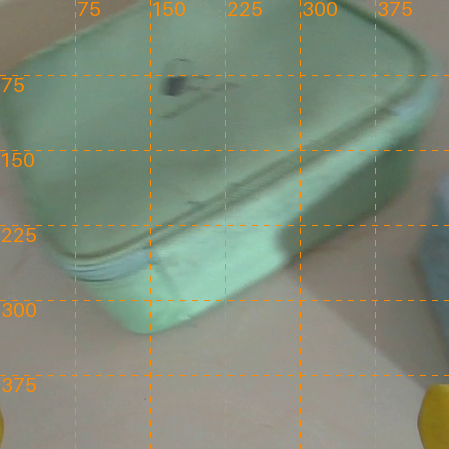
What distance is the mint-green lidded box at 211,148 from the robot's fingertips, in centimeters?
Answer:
17.5
